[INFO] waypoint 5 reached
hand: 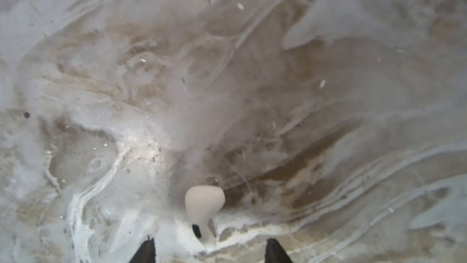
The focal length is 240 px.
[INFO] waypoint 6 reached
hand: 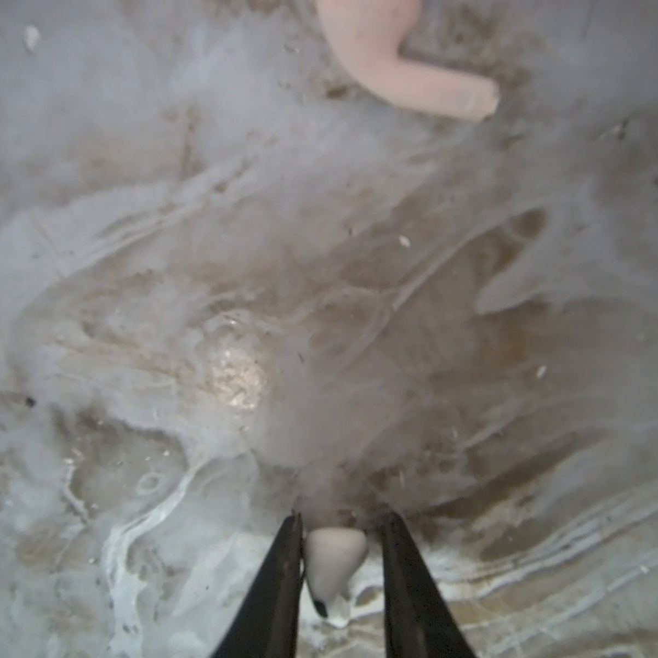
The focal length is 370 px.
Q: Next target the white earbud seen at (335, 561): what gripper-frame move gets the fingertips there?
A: Move 0.1 cm left, 0.3 cm down and 0.4 cm back.
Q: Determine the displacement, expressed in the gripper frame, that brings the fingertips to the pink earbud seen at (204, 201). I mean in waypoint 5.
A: The move is 0.1 cm left, 1.1 cm up and 1.5 cm forward.
